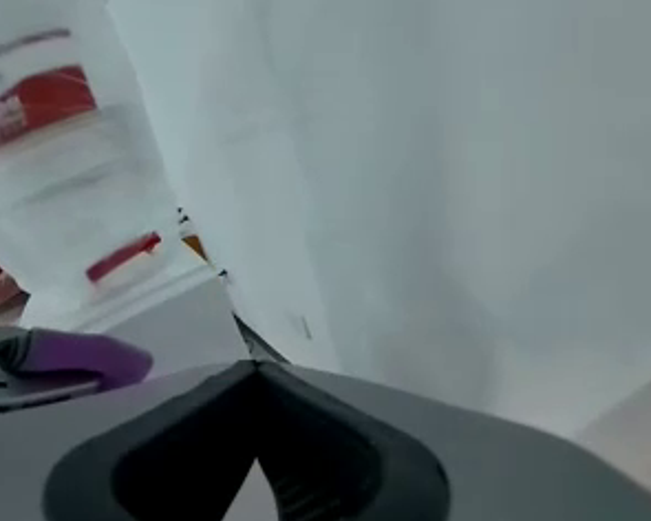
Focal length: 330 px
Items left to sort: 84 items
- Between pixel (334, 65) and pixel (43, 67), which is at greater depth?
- pixel (334, 65)
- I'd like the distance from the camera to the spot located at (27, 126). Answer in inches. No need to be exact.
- 9 inches
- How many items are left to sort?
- There are 84 items left to sort.
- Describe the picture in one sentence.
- A dark gripper points toward a blurry, mostly white scene with a purple and grey object and some red items on the left.
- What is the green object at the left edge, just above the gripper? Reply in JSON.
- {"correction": "The object there is purple and grey, not green."}
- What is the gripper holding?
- Nothing visible
